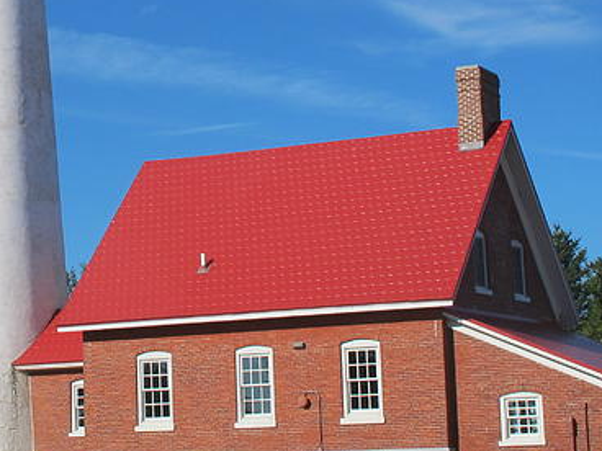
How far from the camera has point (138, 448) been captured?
3785 centimetres

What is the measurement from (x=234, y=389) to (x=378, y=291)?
4352 millimetres

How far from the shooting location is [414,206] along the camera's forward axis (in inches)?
1484

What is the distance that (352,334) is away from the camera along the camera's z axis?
36.0 m

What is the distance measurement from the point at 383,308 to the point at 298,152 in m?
7.03

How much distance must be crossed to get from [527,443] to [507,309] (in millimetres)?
5255

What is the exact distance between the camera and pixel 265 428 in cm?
3663

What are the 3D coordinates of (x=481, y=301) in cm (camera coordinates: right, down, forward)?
(423, 178, 3736)

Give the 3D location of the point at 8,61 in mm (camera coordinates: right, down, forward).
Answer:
(-7586, -4267, 39628)

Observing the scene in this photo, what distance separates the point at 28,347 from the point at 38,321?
76cm

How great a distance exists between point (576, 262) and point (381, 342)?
33421 mm

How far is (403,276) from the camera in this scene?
35.8 meters

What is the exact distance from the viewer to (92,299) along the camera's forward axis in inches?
1531

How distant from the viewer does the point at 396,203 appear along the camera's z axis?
1497 inches

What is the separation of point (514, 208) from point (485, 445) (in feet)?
24.7

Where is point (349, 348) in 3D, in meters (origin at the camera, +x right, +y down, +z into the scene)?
(1.08, 2.82, 36.05)

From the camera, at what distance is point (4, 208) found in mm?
39247

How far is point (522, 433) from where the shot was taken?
3454 centimetres
